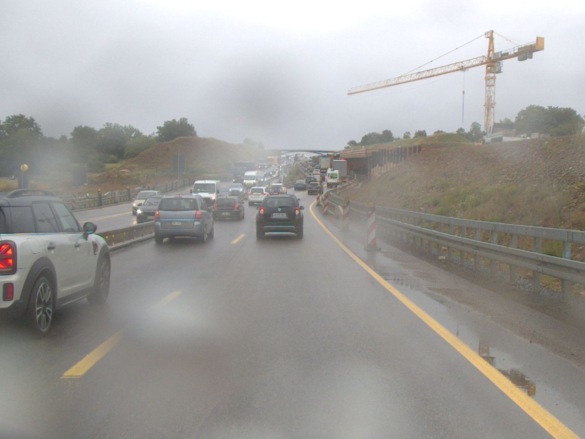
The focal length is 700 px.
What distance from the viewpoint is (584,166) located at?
1161 inches

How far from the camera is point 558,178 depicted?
1199 inches

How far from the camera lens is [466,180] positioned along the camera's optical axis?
43359 mm

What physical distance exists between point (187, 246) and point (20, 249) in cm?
1606

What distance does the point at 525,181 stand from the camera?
110ft

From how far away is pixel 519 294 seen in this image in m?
12.4

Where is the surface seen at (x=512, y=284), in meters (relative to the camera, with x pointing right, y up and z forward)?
(4.43, -1.23, 13.98)

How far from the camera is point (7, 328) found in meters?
6.70

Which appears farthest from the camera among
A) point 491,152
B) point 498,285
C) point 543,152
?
point 491,152

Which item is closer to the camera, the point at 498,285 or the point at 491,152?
the point at 498,285

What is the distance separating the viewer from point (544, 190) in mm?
28522

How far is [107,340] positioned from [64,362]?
3.06 ft

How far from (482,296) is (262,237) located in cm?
1483

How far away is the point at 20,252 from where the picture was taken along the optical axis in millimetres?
7098

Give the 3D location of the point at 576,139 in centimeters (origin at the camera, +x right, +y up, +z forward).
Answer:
(1381, 370, 3365)

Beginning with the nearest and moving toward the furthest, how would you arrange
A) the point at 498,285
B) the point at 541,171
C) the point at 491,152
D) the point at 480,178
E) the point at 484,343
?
1. the point at 484,343
2. the point at 498,285
3. the point at 541,171
4. the point at 480,178
5. the point at 491,152

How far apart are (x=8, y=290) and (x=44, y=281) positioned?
0.98 metres

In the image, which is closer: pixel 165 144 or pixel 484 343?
pixel 484 343

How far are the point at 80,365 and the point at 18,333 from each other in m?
0.69

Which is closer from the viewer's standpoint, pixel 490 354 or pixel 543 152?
pixel 490 354

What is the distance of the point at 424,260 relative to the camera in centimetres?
1869

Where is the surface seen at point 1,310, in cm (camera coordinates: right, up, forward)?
(-277, -83, 670)

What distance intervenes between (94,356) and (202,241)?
656 inches
